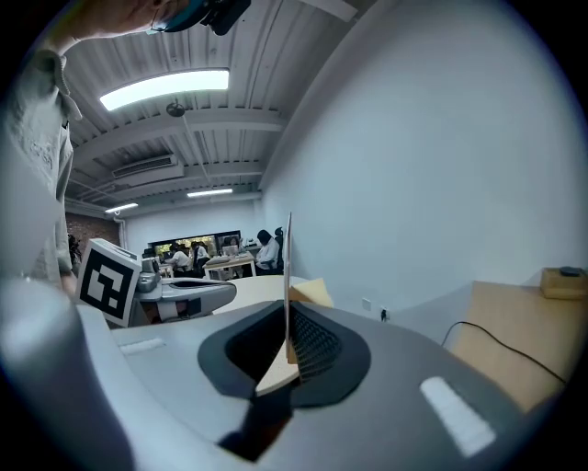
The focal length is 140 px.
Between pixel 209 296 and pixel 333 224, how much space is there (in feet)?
4.513

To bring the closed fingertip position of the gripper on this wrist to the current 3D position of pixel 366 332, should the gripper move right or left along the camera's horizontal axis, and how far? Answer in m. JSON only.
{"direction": "right", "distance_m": 0.047}

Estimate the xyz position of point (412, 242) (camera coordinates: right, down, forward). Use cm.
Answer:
(74.7, 5.9, 68.0)

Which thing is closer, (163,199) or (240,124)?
(240,124)

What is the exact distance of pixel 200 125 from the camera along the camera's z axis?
1424mm

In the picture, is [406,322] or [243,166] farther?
[243,166]

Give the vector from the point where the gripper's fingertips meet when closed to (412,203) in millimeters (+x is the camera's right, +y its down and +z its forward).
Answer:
(730, -224, 551)

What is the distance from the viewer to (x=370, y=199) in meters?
0.939

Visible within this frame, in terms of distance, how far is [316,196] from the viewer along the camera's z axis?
1610 millimetres

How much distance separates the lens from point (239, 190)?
4.489 meters

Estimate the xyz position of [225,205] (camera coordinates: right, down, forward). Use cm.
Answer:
(-223.1, -94.2, 454.3)

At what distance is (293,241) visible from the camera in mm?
2492

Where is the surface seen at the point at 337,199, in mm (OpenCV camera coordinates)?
(463, -324, 1283)

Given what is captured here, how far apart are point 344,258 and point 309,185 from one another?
0.999 meters

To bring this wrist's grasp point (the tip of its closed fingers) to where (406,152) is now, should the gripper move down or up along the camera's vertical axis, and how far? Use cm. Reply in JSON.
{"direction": "up", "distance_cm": 53.1}

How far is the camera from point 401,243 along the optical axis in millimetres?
758

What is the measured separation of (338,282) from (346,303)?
0.773ft

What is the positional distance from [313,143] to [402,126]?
105.1 centimetres

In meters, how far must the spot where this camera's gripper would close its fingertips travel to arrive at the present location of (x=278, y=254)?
2.461

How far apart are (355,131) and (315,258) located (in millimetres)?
1510

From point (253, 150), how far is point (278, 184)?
1.070 metres

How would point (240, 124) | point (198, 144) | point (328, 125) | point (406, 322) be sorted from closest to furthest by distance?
1. point (406, 322)
2. point (328, 125)
3. point (240, 124)
4. point (198, 144)

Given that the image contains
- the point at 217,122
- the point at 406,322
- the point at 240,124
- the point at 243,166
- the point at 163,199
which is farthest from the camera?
the point at 163,199

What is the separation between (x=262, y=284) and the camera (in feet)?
3.198

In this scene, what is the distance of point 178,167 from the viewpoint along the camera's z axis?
88.65 inches

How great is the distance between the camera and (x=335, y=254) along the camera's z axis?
1.430m
